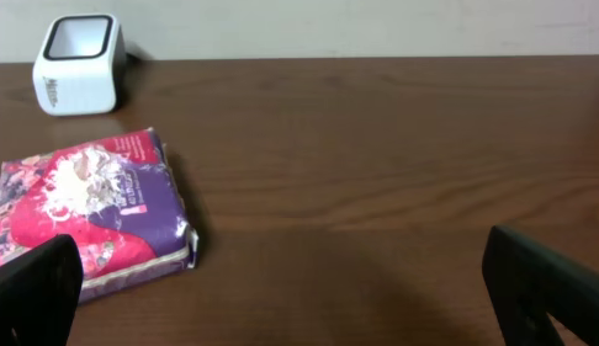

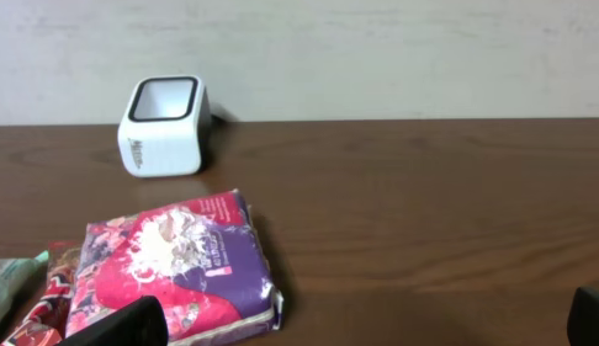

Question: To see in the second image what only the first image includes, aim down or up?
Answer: down

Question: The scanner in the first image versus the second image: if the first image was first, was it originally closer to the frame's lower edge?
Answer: no

